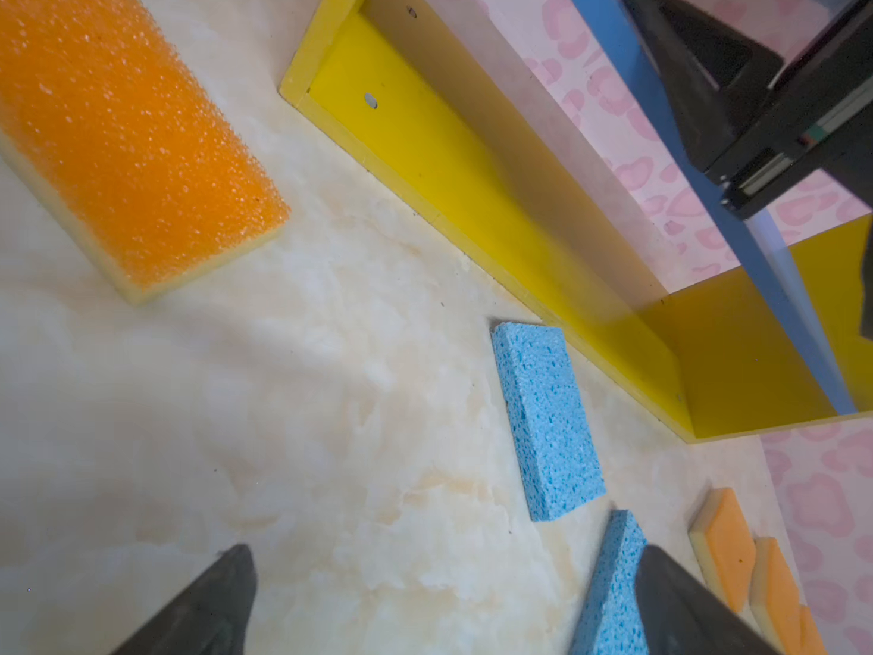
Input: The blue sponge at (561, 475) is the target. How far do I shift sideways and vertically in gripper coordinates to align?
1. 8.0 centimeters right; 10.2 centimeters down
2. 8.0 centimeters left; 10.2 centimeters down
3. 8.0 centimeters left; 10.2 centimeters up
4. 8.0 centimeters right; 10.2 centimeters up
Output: 1.
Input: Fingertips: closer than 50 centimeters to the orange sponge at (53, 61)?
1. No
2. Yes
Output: 2.
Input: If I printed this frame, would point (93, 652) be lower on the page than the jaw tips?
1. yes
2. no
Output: 1.
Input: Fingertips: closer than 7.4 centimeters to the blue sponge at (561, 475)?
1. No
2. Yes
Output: 1.
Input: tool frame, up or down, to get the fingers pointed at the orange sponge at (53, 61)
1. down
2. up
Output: 2.
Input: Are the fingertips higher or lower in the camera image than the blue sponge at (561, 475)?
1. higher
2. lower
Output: 2.
